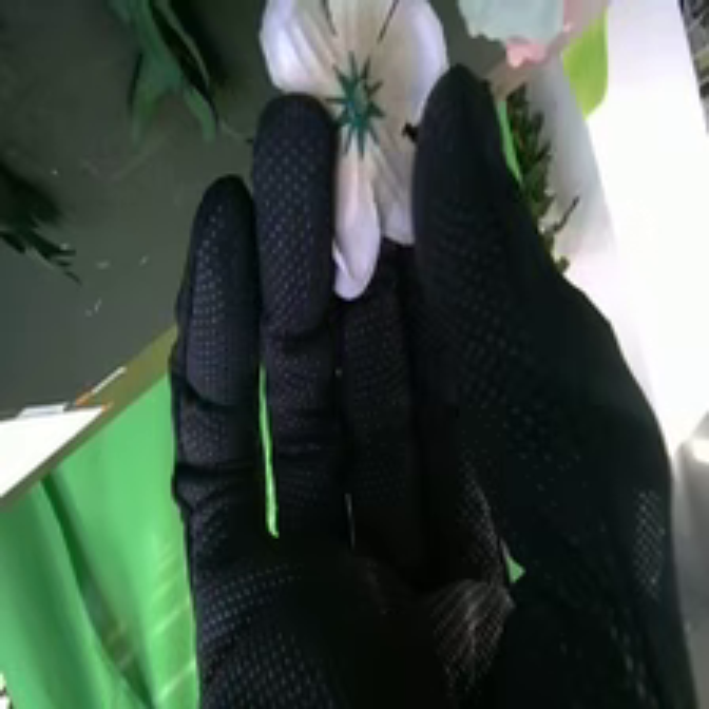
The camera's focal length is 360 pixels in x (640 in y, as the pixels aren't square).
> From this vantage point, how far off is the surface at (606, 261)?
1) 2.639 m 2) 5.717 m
1
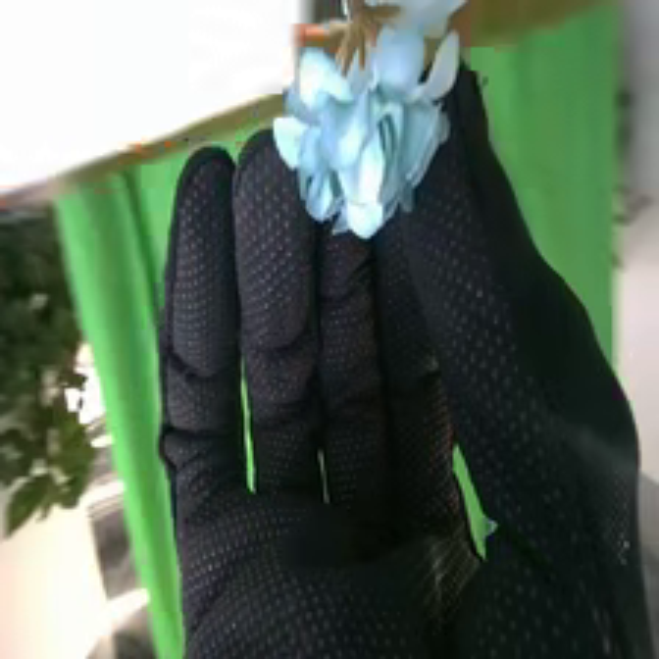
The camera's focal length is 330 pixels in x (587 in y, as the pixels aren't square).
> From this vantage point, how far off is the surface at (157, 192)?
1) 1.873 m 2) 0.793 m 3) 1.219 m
3
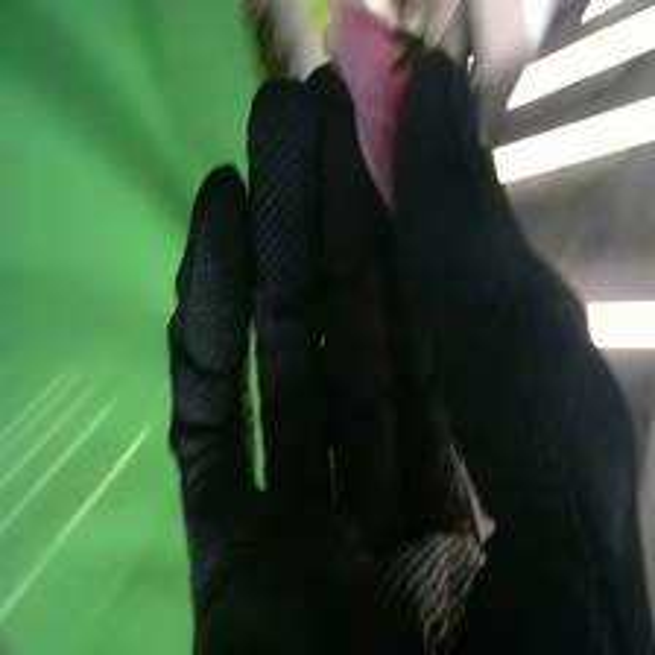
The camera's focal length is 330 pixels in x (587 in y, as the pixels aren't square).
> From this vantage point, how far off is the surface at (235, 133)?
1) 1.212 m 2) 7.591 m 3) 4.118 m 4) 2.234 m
1
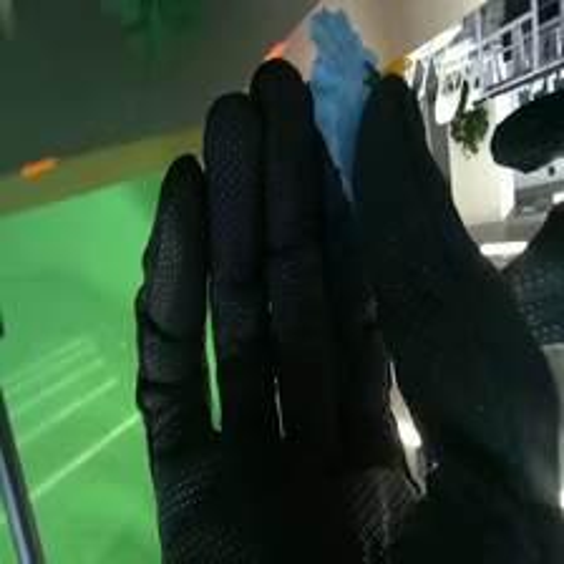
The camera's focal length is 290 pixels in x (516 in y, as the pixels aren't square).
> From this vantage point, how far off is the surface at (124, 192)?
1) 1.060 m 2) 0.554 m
1
